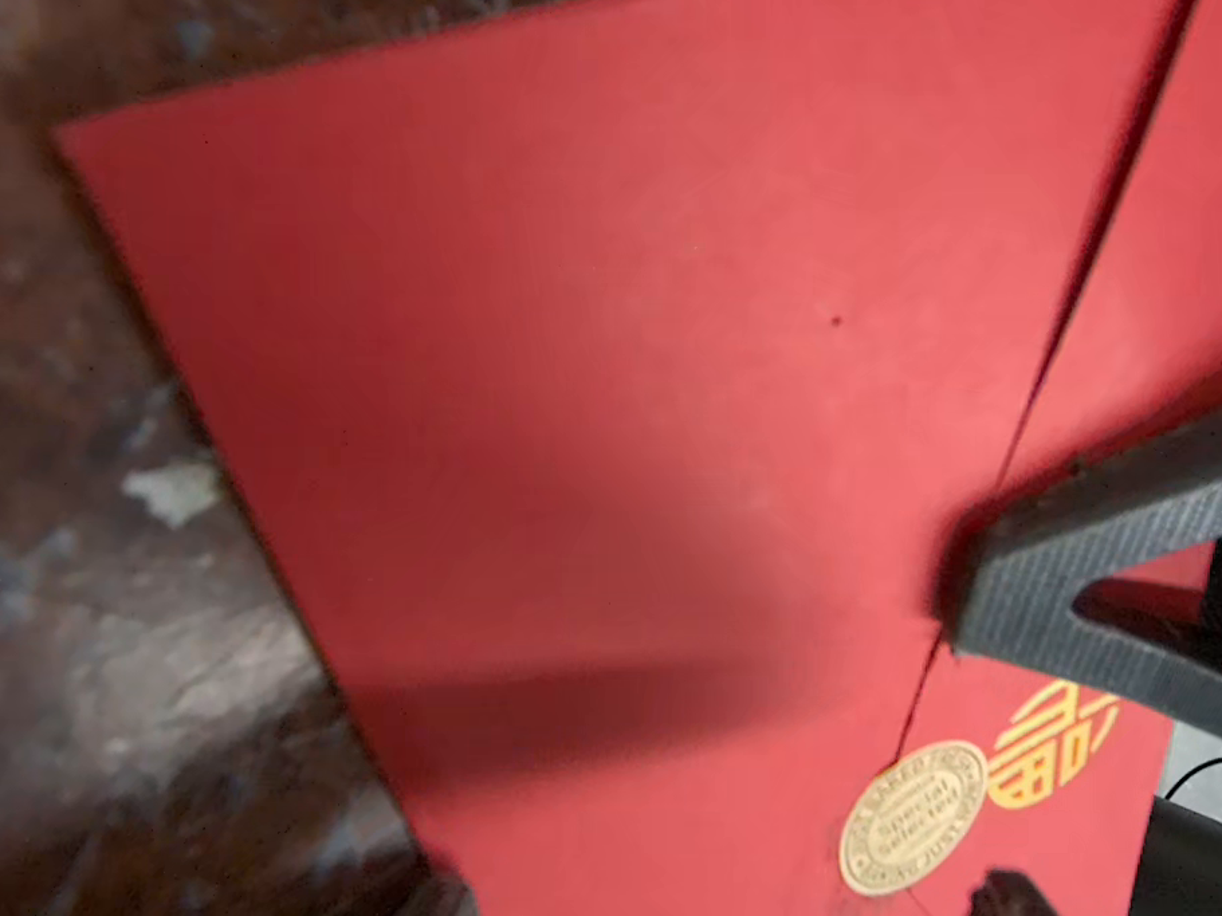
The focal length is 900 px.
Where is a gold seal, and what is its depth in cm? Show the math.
Position in the image: (919, 808)
Edge pixels: (847, 881), (980, 749)
Apparent size = sqrt((980 - 847)^2 + (881 - 749)^2) = 187 px
Real size ≈ 2.5 cm
Depth = focal length * real size / apparent size = 900 * 2.5 / 187 = 12.0 cm
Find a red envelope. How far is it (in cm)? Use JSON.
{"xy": [641, 294], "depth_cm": 7.7}
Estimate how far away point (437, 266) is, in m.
0.069
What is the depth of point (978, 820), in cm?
13.4
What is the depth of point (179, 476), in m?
0.066
